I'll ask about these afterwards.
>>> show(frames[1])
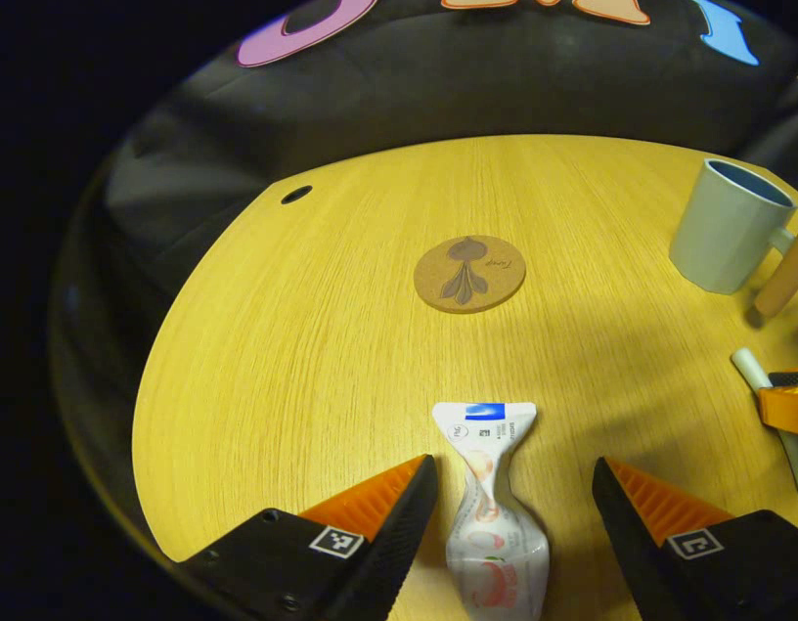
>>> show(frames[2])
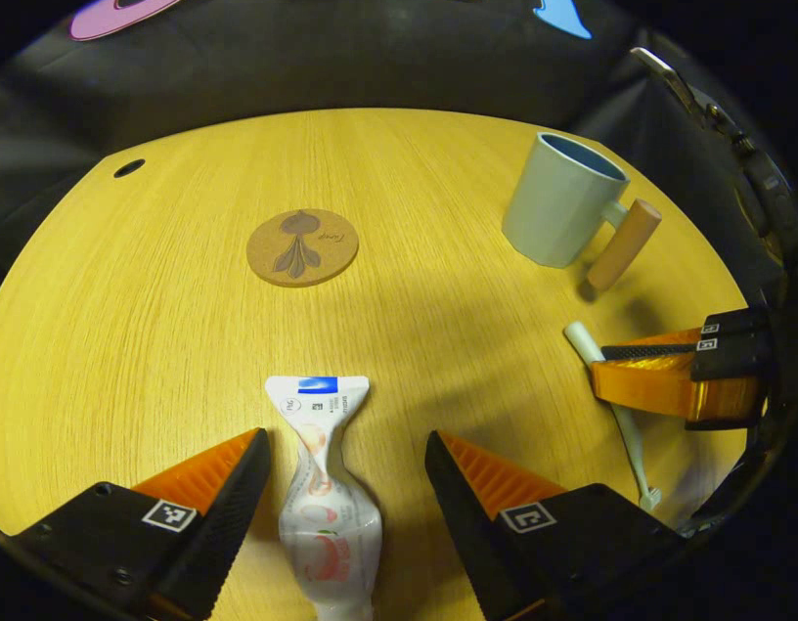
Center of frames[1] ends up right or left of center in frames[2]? left
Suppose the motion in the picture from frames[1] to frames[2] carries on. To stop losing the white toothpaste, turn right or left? left
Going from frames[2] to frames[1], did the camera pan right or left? left
